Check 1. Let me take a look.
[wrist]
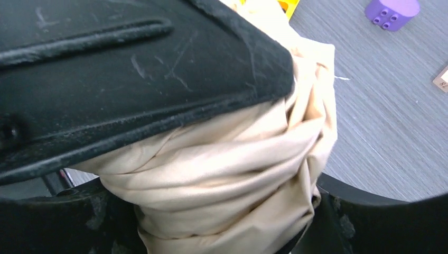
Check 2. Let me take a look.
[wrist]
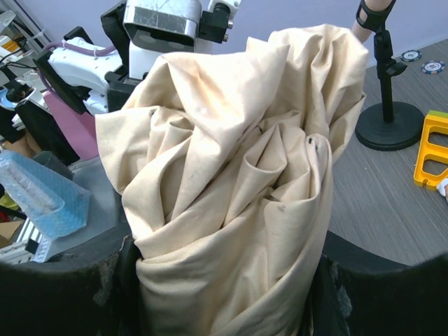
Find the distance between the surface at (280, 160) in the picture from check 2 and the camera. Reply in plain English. Approximately 7.5 cm.
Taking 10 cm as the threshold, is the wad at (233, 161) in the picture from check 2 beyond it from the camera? no
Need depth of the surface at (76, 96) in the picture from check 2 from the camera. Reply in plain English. I'd say 51.5 cm.
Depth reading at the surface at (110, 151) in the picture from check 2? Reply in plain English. Depth: 8.8 cm.
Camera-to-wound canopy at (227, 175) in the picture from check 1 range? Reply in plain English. It's 6.3 cm away.
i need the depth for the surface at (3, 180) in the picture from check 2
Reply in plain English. Approximately 60.4 cm.
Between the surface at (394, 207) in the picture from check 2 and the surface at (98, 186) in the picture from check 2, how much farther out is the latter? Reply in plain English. It's 33.2 cm deeper.
